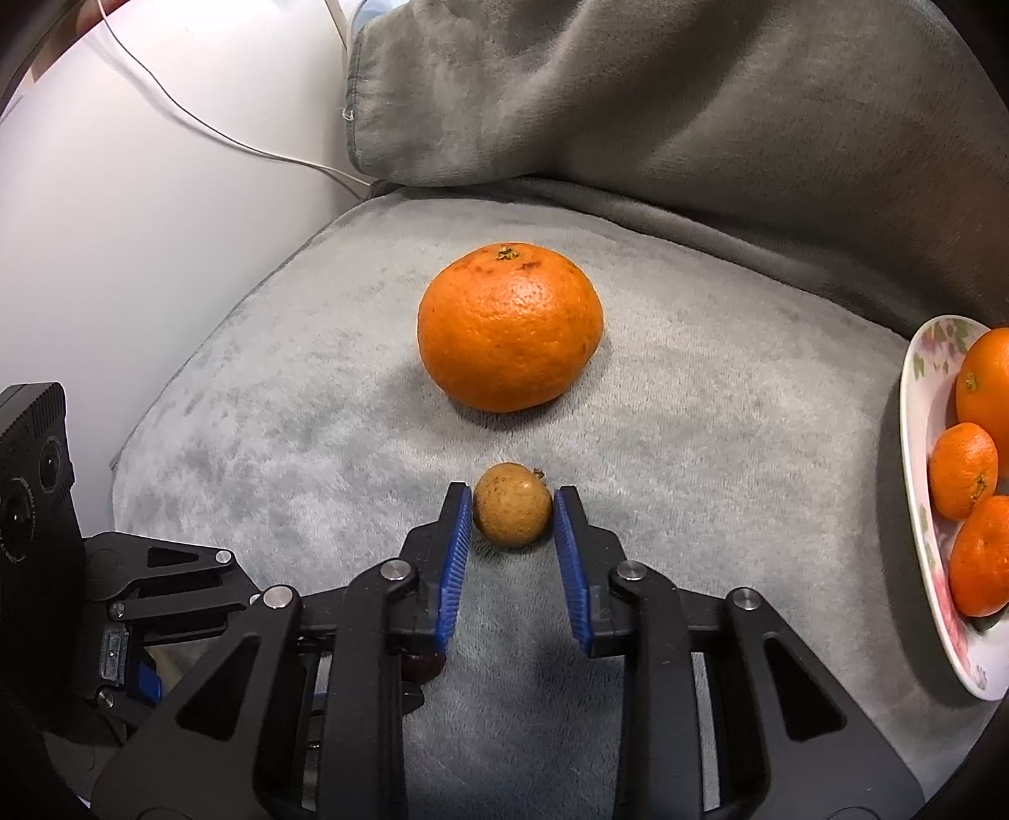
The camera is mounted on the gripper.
Can you estimate how wide the large orange seen at x=509, y=323 actually is? Answer in a sentence.
Answer: From the image, the width of the large orange seen at x=509, y=323 is estimated at 0.071 m.
Checking: how far is the rough tan-brown round longan-type fruit seen at x=513, y=505 from my camera right now? Answer in a sentence.
Answer: The rough tan-brown round longan-type fruit seen at x=513, y=505 lies at roughly 0.116 m from the camera.
